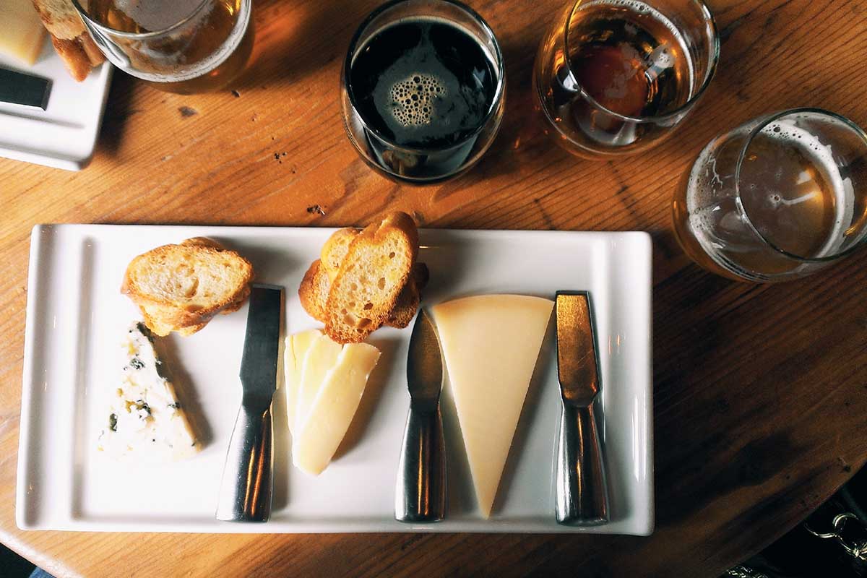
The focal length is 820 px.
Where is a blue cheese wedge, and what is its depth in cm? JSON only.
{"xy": [144, 409], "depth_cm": 45.6}
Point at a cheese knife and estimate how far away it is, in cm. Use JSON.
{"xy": [253, 414], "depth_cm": 45.3}
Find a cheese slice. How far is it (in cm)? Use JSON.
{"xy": [490, 374], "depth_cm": 45.7}
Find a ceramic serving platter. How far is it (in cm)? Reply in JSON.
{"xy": [380, 420], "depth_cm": 46.3}
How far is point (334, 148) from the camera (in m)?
0.469
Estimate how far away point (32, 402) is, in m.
0.457
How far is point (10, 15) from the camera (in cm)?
44.2
